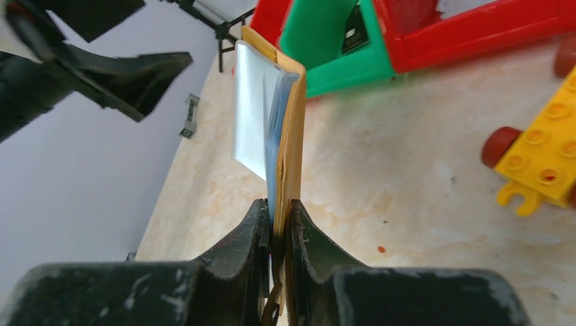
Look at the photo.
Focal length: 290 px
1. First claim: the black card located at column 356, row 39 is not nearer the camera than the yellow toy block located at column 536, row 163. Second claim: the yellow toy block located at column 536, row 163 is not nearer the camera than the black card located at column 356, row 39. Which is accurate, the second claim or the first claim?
The first claim.
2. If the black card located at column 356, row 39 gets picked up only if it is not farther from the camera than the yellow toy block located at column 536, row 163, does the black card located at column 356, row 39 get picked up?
No.
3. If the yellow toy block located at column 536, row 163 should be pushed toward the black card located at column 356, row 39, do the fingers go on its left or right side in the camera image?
Right.
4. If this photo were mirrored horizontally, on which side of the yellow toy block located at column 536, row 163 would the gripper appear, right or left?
Right.
